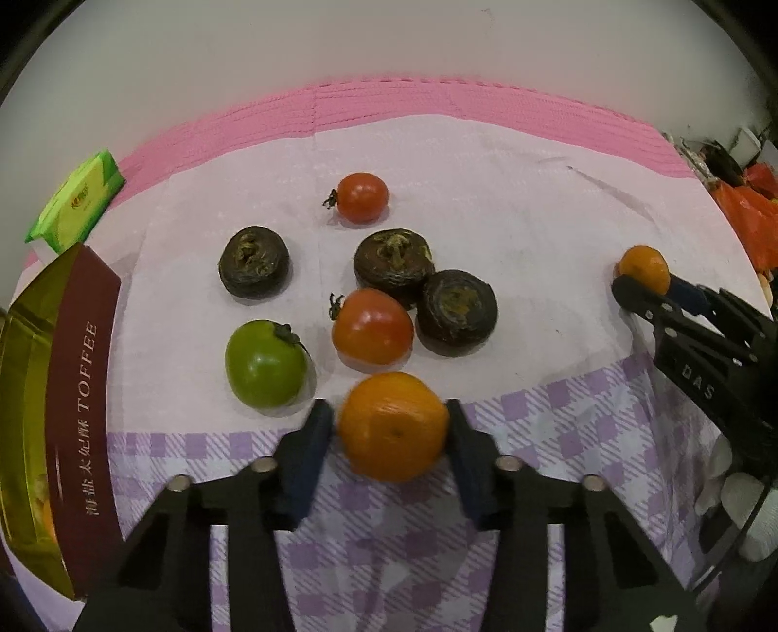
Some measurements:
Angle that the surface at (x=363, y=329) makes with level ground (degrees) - 23°
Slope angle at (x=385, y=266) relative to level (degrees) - 15°
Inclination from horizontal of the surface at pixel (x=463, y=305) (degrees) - 11°
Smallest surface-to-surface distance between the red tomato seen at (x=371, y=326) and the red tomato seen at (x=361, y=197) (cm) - 6.3 centimeters
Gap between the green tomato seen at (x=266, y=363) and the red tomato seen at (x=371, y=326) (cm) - 1.2 centimeters
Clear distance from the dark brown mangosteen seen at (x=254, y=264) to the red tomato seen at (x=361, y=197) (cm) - 3.6 centimeters
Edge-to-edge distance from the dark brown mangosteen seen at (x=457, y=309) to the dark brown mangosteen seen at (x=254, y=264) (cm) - 6.9 centimeters
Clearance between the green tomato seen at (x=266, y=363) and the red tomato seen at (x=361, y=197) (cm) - 8.1 centimeters
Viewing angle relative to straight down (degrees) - 27°
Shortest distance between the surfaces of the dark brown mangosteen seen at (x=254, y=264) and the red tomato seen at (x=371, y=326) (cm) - 3.7 centimeters
